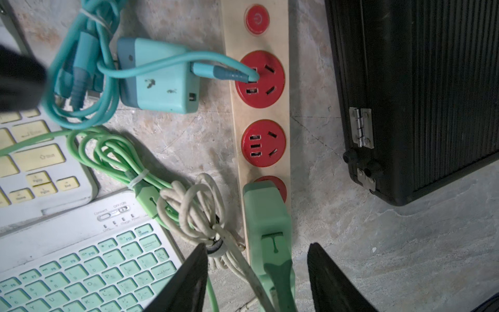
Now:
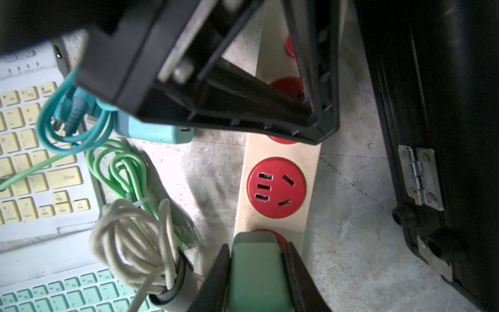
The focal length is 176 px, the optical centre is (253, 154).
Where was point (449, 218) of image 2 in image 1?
[376, 153]
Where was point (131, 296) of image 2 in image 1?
[138, 256]
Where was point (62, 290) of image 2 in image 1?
[59, 268]
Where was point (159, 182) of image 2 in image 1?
[152, 154]
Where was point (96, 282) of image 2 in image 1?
[98, 253]
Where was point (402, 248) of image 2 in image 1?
[347, 180]
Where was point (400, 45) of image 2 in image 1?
[355, 31]
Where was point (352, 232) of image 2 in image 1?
[316, 174]
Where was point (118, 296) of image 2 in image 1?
[124, 260]
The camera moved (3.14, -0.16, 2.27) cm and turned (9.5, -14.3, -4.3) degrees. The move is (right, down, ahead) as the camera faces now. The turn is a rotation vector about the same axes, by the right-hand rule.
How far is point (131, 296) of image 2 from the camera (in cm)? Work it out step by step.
Match in image 1: (138, 256)
Lens distortion: small, but non-square pixels can throw off triangulation
Depth ≈ 15.6 cm
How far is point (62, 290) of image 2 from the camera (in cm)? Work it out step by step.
Match in image 1: (59, 268)
Lens distortion: small, but non-square pixels can throw off triangulation
Depth ≈ 15.8 cm
